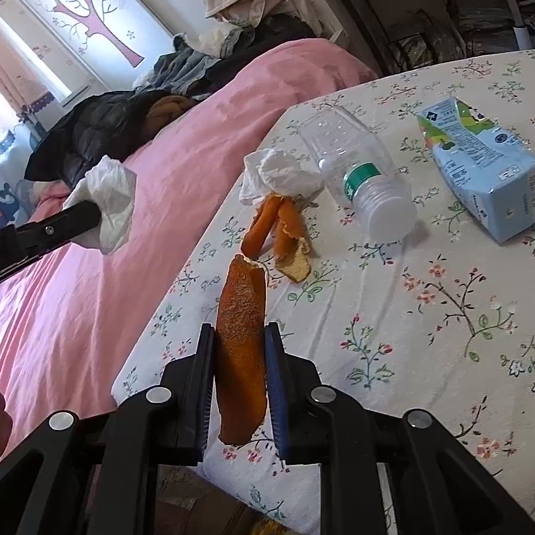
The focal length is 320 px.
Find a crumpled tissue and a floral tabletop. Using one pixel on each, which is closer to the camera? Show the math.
Crumpled tissue: at (279, 172), depth ≈ 29.0 cm
Floral tabletop: at (497, 331), depth ≈ 12.4 cm
Compare the depths: 12.4 < 29.0
Closer to the camera: floral tabletop
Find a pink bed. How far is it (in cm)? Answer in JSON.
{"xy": [168, 214], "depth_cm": 42.1}
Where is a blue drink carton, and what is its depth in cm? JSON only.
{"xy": [492, 169], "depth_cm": 13.9}
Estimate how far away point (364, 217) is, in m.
0.196
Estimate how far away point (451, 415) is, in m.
0.115
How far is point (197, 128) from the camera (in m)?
0.534
